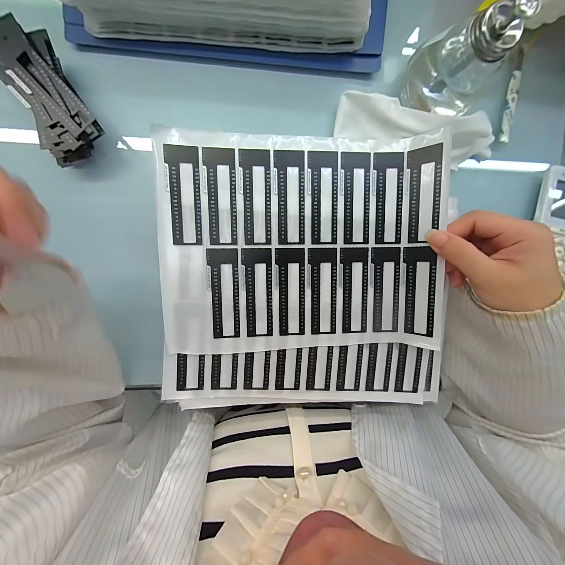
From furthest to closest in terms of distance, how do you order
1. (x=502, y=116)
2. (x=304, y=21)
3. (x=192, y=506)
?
(x=502, y=116) > (x=304, y=21) > (x=192, y=506)

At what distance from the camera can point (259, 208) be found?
0.24 meters

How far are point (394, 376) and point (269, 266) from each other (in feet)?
0.58

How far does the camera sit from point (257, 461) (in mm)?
245

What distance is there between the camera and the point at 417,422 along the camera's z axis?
282 millimetres

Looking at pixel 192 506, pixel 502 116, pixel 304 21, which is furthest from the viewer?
pixel 502 116

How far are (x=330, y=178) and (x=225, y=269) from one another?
13.4 centimetres

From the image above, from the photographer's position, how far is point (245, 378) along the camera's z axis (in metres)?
0.25

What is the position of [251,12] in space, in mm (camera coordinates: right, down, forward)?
(-29, -250, 229)

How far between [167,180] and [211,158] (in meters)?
0.04

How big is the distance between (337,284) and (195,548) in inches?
9.09

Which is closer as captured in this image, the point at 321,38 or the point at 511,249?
the point at 511,249

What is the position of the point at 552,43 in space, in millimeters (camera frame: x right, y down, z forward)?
(344, -304, 315)

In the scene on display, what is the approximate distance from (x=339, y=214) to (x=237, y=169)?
0.10 meters

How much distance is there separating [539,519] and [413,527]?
0.380 ft

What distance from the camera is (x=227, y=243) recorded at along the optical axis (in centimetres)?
23.6

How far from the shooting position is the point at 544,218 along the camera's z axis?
0.28m

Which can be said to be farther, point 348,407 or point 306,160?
point 348,407

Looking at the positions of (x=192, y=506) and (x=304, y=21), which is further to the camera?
(x=304, y=21)

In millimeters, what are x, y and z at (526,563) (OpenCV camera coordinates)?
(161, 186, 163)

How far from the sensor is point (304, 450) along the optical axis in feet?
0.83

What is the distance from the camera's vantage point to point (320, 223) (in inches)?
9.50

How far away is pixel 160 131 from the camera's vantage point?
0.699 feet
